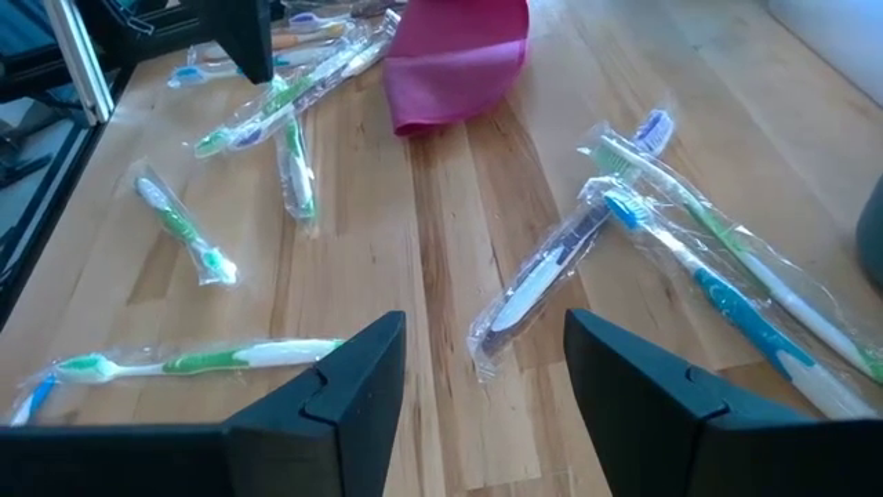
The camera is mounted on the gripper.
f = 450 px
In this image, is the blue-bristled toothbrush at pixel 617,159 less than 30 cm from the tips of the fingers? Write 1 for yes and 0 for no.
1
